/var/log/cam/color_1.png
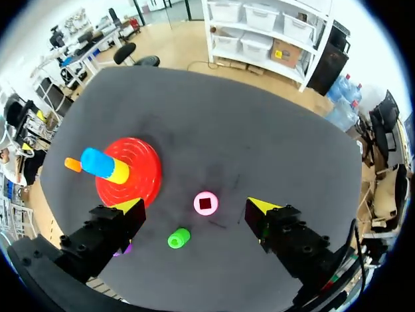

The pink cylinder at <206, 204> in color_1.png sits 20.4cm from the camera.
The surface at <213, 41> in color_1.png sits 118.2cm from the camera.
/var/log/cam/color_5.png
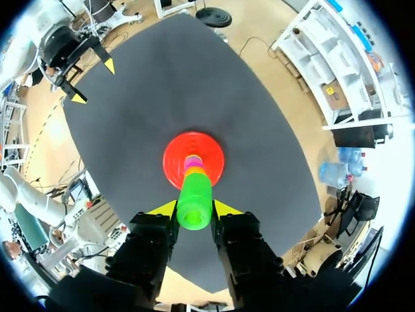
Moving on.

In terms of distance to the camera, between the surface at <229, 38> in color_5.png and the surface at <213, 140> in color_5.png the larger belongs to the surface at <229, 38> in color_5.png.
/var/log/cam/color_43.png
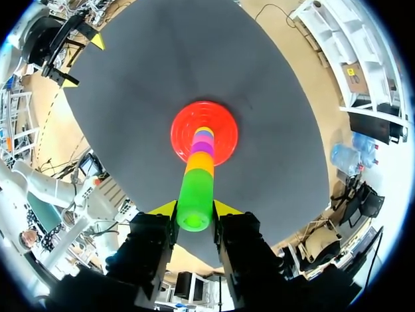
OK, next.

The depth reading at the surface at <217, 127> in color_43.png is 33.5cm.
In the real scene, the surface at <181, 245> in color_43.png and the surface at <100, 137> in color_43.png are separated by 52.5cm, point to point.
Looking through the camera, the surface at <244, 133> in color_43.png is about 36.2cm away.
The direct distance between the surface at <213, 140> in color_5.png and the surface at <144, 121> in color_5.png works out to 21.3cm.
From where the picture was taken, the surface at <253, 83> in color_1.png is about 126.3cm away.
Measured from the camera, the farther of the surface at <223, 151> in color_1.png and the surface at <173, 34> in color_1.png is the surface at <173, 34> in color_1.png.
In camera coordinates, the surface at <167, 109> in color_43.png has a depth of 34.2cm.
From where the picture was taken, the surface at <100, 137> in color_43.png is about 36.3cm away.
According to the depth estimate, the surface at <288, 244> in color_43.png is 143.2cm from the camera.
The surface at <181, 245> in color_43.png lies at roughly 50.6cm from the camera.
